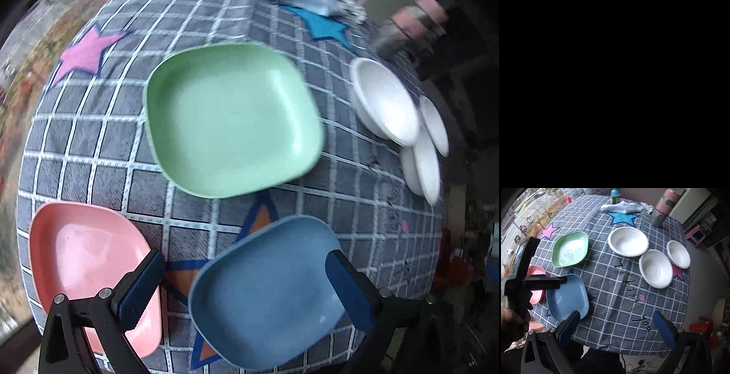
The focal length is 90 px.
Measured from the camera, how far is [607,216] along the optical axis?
1.233 ft

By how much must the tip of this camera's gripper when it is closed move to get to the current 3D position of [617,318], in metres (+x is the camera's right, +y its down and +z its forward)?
(0.003, 0.087, 0.185)

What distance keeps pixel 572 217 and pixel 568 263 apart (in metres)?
0.308

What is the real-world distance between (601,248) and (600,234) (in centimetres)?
7.5

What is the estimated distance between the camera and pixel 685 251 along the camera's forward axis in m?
0.348

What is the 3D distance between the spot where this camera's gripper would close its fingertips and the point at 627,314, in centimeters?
20.8

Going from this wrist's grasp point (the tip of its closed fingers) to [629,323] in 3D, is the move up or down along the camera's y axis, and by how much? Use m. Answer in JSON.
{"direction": "down", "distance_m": 0.109}

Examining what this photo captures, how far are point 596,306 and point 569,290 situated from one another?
11.9 cm

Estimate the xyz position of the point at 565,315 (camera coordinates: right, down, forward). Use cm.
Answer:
(-19.9, 11.8, 28.5)

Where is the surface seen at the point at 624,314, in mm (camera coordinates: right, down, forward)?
(30, 110, 319)

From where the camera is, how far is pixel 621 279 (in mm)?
332

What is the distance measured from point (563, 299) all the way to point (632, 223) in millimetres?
489

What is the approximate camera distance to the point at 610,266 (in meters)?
0.338

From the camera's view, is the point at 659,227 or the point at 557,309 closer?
the point at 557,309

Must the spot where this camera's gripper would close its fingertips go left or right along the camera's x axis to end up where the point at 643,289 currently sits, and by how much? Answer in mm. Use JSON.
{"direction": "right", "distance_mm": 106}

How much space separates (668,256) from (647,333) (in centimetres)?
36.4

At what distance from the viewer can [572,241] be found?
33.0 centimetres

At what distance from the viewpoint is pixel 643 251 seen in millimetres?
298

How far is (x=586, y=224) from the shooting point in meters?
0.349

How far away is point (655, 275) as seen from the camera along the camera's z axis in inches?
13.39

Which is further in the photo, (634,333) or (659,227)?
(659,227)

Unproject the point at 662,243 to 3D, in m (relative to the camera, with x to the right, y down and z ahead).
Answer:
(0.244, -0.223, 0.387)

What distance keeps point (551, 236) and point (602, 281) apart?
1.271ft

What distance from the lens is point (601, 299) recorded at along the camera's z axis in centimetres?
31.7

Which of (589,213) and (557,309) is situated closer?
(557,309)
